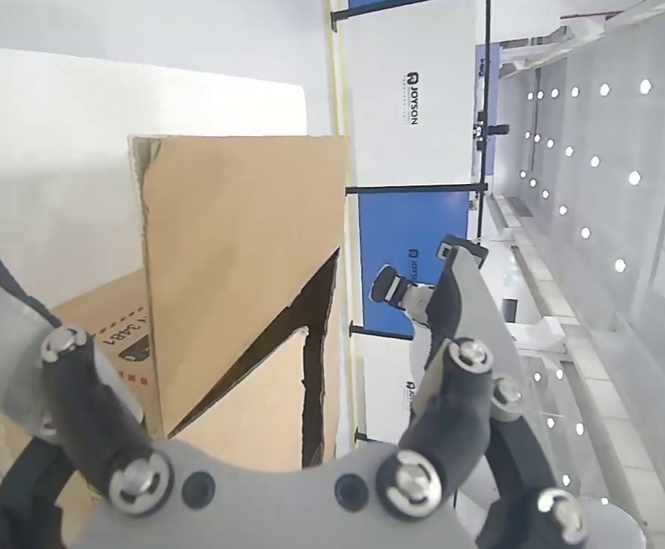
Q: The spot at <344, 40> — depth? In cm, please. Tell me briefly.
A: Somewhere near 265 cm.
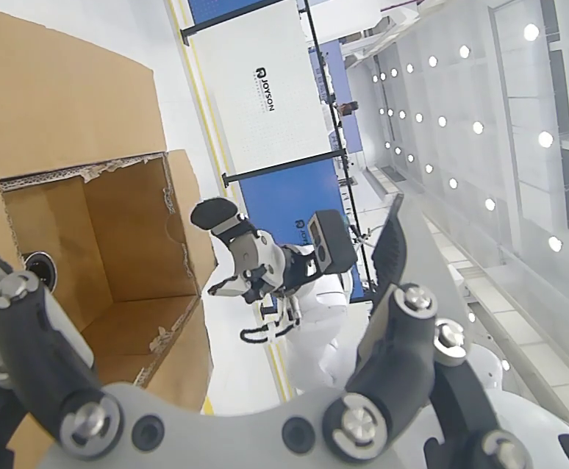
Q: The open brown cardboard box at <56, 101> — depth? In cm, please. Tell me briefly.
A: Somewhere near 25 cm.
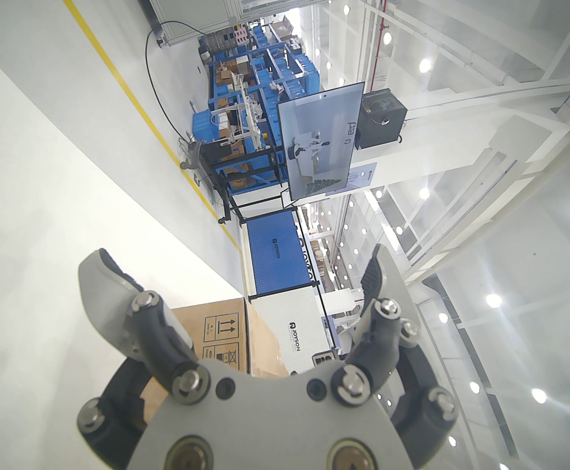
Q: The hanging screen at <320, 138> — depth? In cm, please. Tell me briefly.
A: Somewhere near 234 cm.
